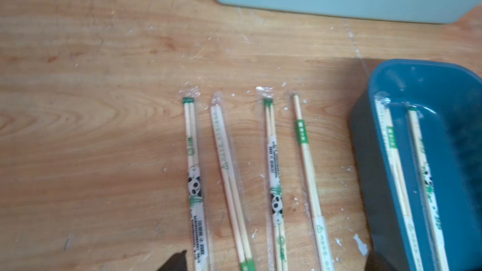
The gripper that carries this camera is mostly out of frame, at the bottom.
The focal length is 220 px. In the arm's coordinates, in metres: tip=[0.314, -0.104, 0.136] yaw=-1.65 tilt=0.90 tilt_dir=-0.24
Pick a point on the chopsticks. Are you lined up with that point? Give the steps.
Chopsticks: pixel (276, 206)
Where the gripper would land if lowered straight down: (248, 252)
Error right in the image ≈ 0.025 m
Error up in the image ≈ 0.037 m
Image right, in the arm's axes = (cos(yaw), sin(yaw)) = (cos(-1.65), sin(-1.65)) = (-0.079, -0.997)
Image up, in the arm's axes = (-sin(yaw), cos(yaw)) = (0.997, -0.079)
Move = error right * image right + error up * image up = 0.025 * (-0.079, -0.997) + 0.037 * (0.997, -0.079) = (0.035, -0.028) m
New position = tip + move = (0.314, -0.104) + (0.035, -0.028) = (0.349, -0.132) m
Length of the move = sqrt(0.035^2 + (-0.028)^2) = 0.045 m
Lined up (within 0.02 m)? 0.045 >= 0.02, so no
